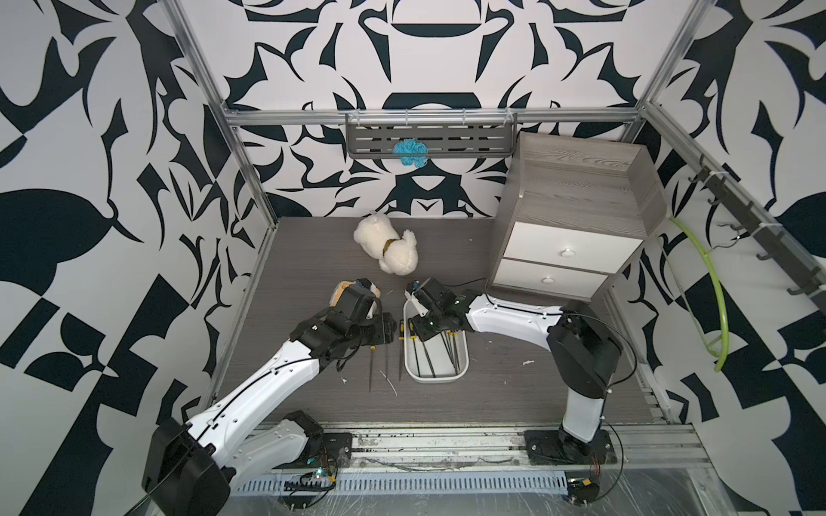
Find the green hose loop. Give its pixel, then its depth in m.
(726, 323), 0.650 m
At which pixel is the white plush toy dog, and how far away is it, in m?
(397, 255), 1.017 m
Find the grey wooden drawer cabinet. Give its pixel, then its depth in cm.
(571, 210), 81.1 cm
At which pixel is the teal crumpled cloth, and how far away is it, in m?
(413, 146), 0.920 m
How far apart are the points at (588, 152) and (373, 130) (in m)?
0.613
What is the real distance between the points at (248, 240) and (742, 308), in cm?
132.7
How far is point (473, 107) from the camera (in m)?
0.947
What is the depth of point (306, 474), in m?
0.717
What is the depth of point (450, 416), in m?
0.806
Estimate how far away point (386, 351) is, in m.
0.913
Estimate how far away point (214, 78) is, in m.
0.869
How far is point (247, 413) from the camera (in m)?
0.439
